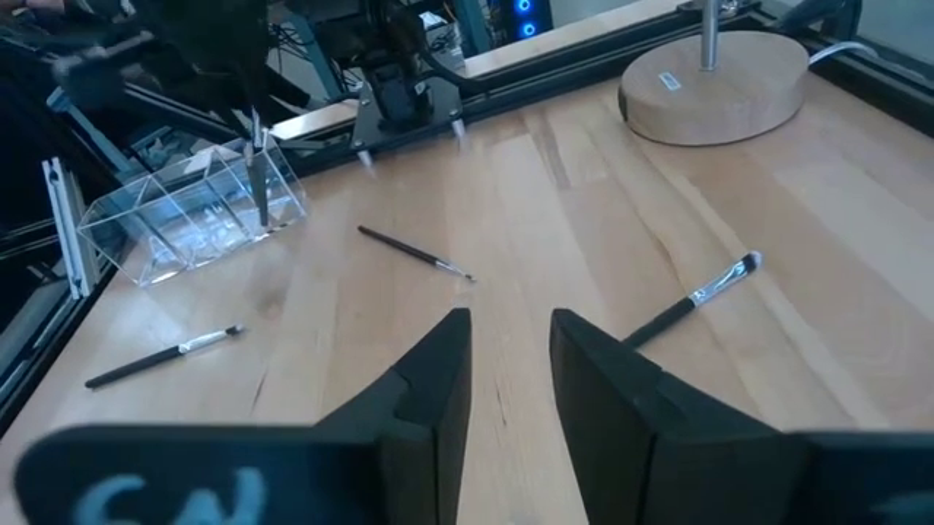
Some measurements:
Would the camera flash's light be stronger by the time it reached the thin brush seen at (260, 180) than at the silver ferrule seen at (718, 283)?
no

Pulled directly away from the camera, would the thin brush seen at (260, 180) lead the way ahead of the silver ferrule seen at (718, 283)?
yes

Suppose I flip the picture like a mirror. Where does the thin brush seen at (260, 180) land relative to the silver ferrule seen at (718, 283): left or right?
right

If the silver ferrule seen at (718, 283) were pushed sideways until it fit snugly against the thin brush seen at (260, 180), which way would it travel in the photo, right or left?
left

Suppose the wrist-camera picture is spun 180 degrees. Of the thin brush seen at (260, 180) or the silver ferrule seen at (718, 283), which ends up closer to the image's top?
the silver ferrule

